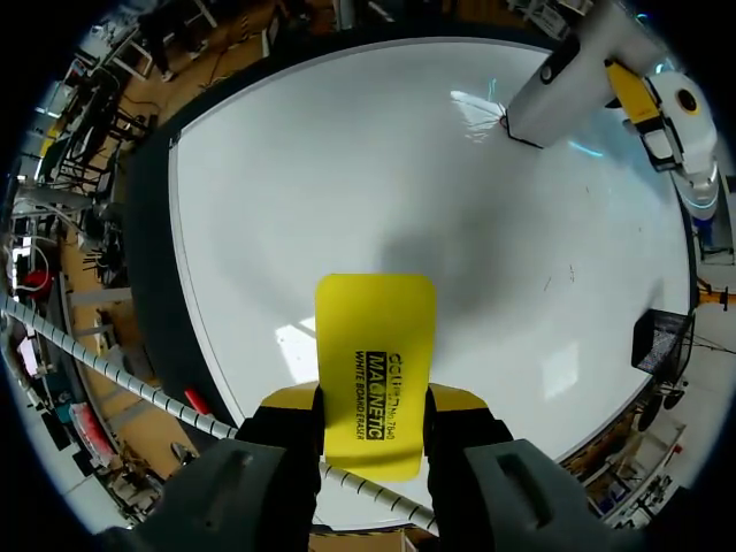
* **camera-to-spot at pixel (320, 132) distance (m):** 0.187
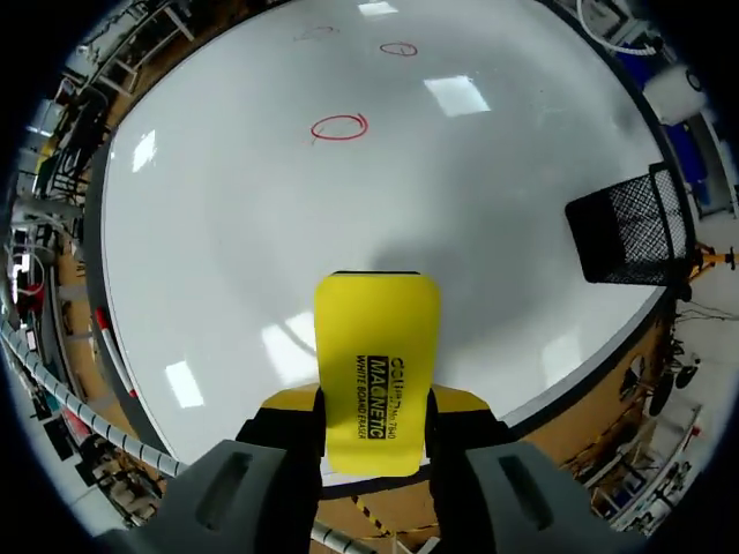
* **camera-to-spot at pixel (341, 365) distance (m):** 0.090
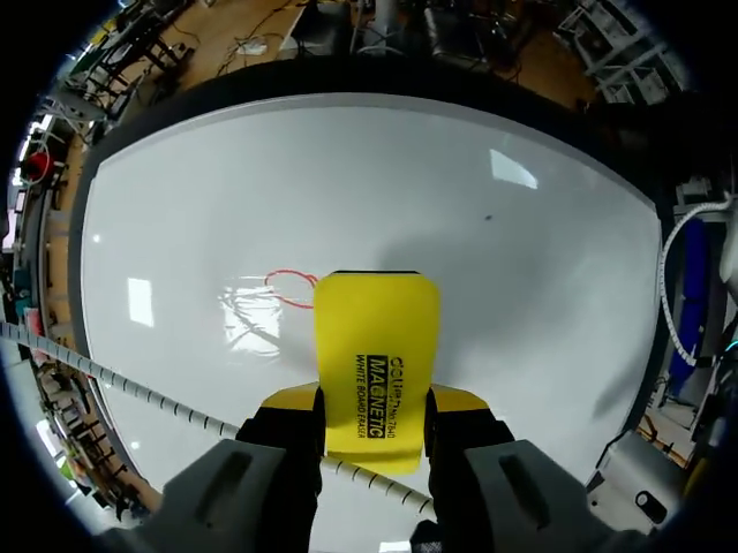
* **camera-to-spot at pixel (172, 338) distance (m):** 0.160
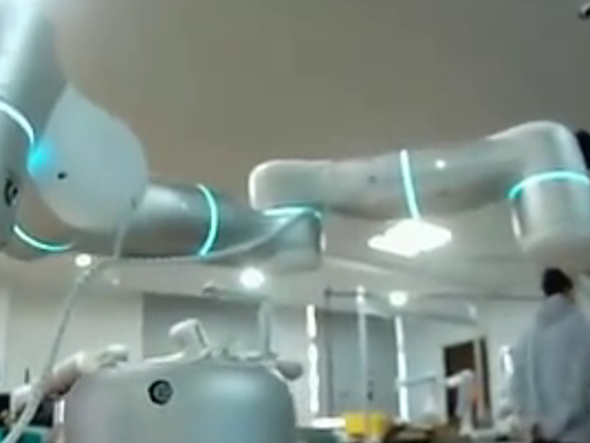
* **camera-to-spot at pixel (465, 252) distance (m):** 4.714
